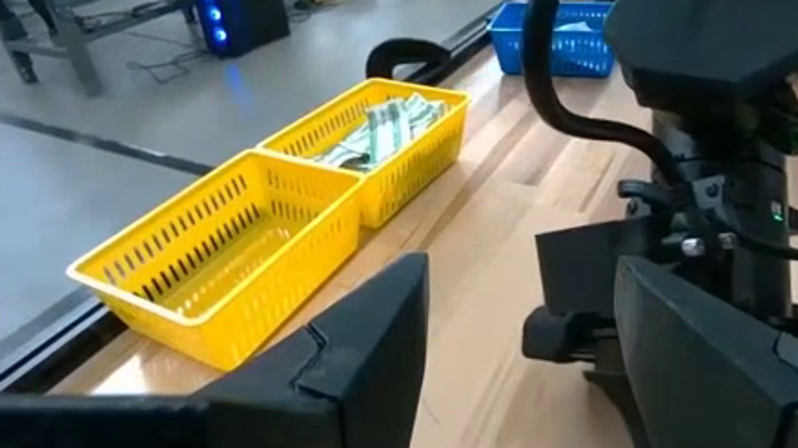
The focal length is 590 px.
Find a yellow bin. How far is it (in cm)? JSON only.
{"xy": [214, 266], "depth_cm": 42.0}
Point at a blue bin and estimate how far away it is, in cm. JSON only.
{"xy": [583, 57], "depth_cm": 66.9}
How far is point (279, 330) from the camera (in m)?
0.367
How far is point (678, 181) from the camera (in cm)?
22.7
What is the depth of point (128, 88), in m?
3.146
